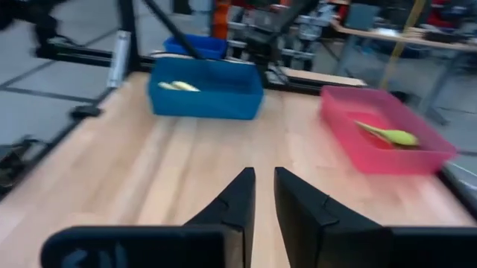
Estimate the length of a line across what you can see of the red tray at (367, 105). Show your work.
Physical size: about 28.9 cm
Opposite edges: (324, 87), (424, 174)
Size in the image = sqrt((424 - 324)^2 + (174 - 87)^2) = 133 px
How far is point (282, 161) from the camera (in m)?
0.469
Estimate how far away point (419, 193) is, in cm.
44.0
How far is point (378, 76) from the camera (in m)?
3.109
